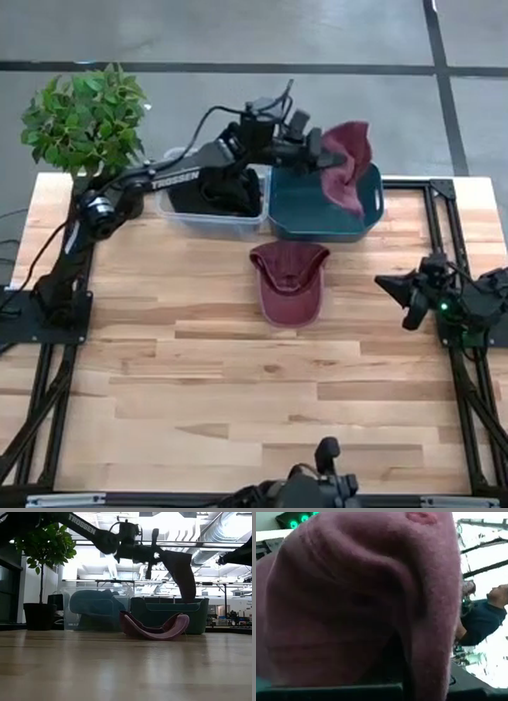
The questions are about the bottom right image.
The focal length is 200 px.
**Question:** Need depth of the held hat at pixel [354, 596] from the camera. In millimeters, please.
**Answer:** 97 mm

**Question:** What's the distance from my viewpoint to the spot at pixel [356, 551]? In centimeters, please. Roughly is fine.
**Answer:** 8 cm

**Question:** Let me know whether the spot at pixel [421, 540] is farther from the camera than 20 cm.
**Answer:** no

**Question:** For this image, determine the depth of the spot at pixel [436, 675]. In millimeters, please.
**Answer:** 63 mm

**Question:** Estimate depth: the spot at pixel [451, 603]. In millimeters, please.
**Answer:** 71 mm

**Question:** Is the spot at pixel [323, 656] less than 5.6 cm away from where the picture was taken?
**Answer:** no

